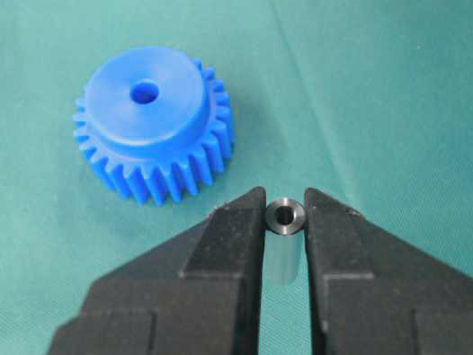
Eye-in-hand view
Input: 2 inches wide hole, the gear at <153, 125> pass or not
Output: No.
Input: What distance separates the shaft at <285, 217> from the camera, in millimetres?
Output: It's 145 millimetres away.
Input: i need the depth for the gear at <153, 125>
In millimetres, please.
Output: Maybe 272 millimetres.
